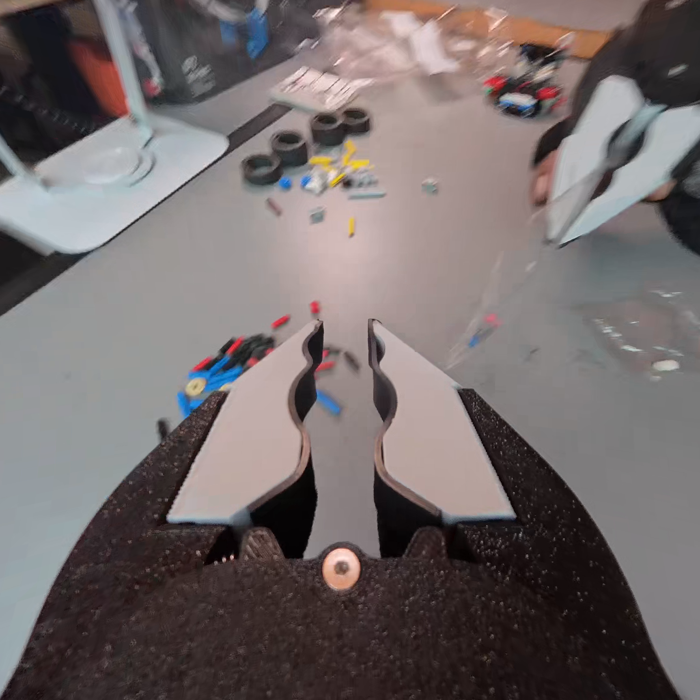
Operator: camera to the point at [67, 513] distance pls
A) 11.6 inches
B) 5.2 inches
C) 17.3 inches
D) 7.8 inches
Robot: D
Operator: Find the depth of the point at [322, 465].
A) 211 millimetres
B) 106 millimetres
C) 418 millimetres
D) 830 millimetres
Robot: A
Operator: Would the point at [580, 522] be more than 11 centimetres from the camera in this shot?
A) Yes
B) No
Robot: B
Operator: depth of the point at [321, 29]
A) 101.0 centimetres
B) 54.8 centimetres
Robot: B
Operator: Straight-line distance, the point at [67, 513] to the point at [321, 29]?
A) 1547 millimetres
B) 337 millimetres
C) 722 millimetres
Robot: C
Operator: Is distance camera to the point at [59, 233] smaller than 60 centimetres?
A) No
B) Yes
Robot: B
